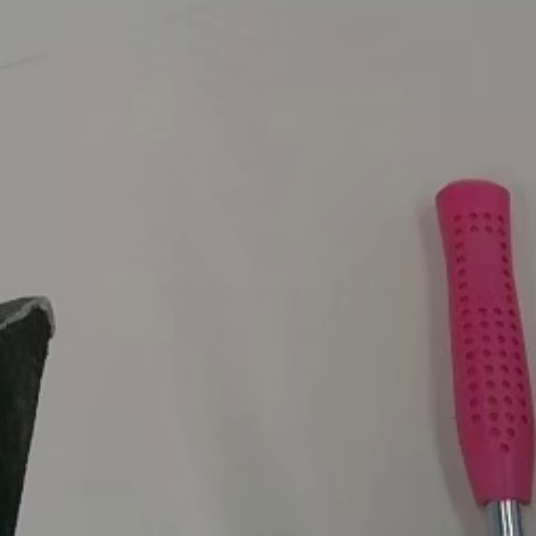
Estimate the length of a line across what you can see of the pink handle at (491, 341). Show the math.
Actual span: about 2.0 cm
Edge pixels: (451, 346), (521, 339)
Span in the image = sqrt((521 - 451)^2 + (346 - 339)^2) = 70 px
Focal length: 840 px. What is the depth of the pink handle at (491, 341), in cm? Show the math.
Depth = focal length * actual span / span in the image = 840 * 2.0 / 70 = 24.0 cm
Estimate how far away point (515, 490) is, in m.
0.225
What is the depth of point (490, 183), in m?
0.274
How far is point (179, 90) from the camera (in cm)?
32.5
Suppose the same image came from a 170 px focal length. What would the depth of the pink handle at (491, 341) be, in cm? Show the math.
Depth = focal length * actual span / span in the image = 170 * 2.0 / 70 = 4.9 cm
